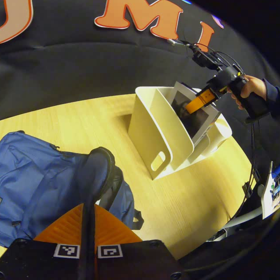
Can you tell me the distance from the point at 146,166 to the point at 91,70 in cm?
43.3

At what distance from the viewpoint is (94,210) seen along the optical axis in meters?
0.113

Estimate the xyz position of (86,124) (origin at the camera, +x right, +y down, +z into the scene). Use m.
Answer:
(-0.199, -0.071, 0.495)

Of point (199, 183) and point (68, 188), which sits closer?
point (68, 188)

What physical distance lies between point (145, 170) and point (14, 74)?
568mm

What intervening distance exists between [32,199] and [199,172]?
530 mm

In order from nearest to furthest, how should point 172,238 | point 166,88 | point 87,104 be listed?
point 172,238 → point 166,88 → point 87,104

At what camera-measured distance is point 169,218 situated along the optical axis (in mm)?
347

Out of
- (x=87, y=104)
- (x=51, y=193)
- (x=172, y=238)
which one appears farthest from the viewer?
(x=87, y=104)

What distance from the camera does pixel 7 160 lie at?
0.209m

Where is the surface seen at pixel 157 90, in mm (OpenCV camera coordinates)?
(69, -176, 426)

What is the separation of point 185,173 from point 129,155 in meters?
0.212

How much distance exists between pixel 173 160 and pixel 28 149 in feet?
1.379

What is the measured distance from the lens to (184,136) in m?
0.381

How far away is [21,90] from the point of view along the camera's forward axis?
13.71 inches

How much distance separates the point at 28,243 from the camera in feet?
0.130

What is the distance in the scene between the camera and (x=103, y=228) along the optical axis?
8.5 cm

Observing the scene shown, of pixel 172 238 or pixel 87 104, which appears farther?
pixel 87 104

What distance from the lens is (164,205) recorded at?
369 millimetres

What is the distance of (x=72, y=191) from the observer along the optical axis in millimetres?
254

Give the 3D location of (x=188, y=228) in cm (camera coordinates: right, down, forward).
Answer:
(18.7, 28.8, 34.2)

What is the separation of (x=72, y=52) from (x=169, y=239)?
0.712 m

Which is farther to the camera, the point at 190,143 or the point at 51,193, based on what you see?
the point at 190,143
